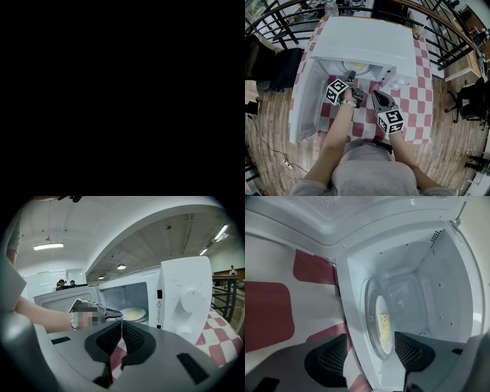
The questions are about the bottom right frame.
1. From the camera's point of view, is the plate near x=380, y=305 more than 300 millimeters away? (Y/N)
N
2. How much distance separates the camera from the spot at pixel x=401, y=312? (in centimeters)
~31.6 centimeters
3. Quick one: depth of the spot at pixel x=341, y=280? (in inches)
~4.6 inches
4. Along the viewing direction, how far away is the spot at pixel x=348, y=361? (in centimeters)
~10.0 centimeters
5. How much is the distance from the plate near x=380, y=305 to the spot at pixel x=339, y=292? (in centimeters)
~10.0 centimeters
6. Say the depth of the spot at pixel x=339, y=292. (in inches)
~5.6 inches
